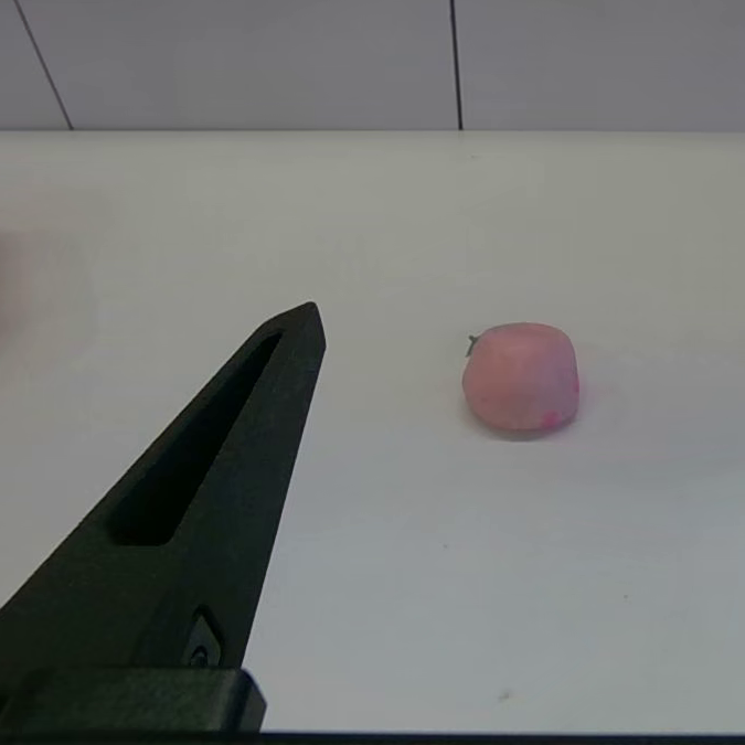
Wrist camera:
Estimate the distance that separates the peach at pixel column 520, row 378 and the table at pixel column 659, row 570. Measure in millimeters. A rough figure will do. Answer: approximately 120 millimeters
